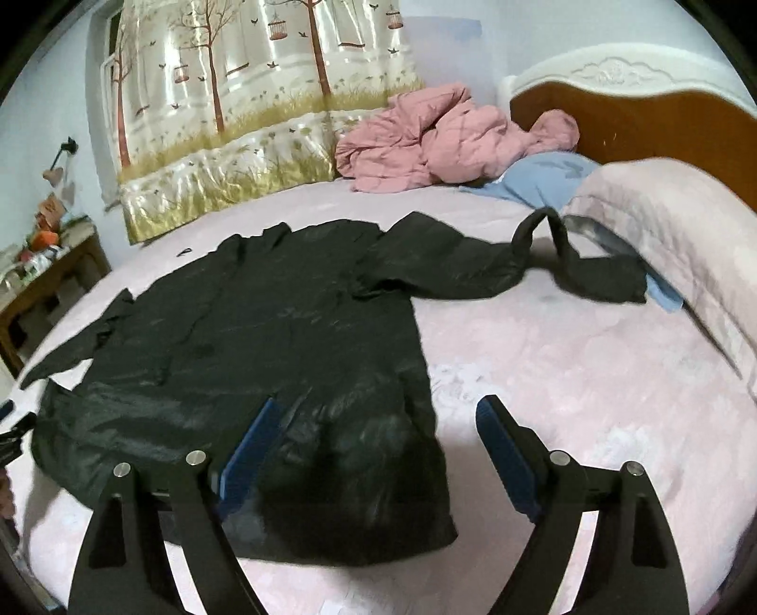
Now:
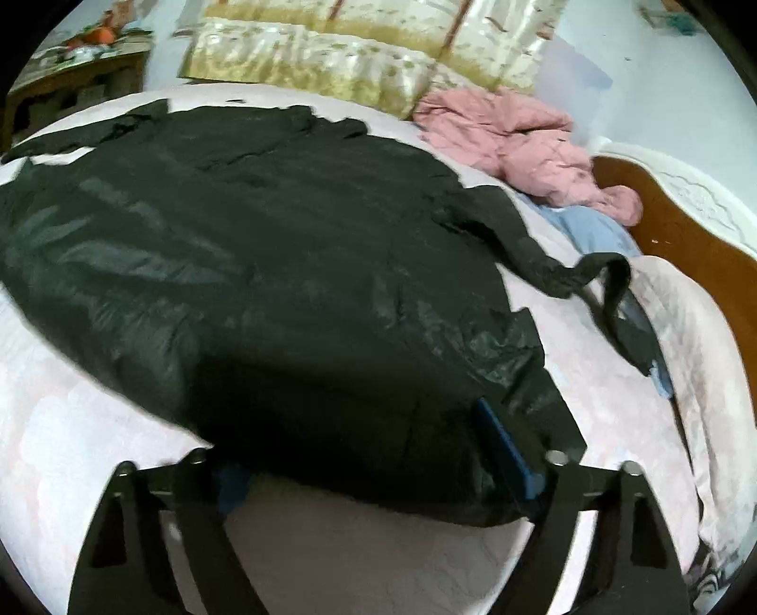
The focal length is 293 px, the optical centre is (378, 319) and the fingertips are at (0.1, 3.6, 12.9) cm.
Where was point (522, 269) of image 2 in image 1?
[447, 294]
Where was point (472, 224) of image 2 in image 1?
[383, 283]
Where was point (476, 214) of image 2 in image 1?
[381, 272]
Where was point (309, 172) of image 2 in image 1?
[246, 311]
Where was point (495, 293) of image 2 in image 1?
[405, 350]
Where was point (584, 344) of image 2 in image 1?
[542, 326]
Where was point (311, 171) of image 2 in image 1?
[248, 309]
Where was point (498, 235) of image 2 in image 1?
[408, 280]
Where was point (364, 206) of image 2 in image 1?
[290, 322]
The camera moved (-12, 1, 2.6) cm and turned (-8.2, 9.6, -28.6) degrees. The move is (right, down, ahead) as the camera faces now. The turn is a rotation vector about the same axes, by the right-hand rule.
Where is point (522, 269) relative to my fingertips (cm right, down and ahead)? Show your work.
Same point in image 1: (447, 294)
Lens distortion: too large to triangulate
Depth by eye: about 30.5 cm
Right of the camera: about 16.7 cm
Down from the camera: about -5.8 cm
Offset = (right, down, depth) - fingertips = (16.7, -5.8, 30.5) - (0.1, 3.6, 12.9) = (16.6, -9.4, 17.6) cm
Would the fingertips close on that exact spot? no
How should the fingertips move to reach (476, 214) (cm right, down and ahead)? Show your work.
Same point in image 1: (381, 272)
Lens distortion: too large to triangulate
Depth by eye: about 30.0 cm
Right of the camera: about 11.0 cm
Down from the camera: about -11.8 cm
Offset = (right, down, depth) - fingertips = (11.0, -11.8, 30.0) - (0.1, 3.6, 12.9) = (10.9, -15.4, 17.1) cm
Would the fingertips close on that exact spot? no
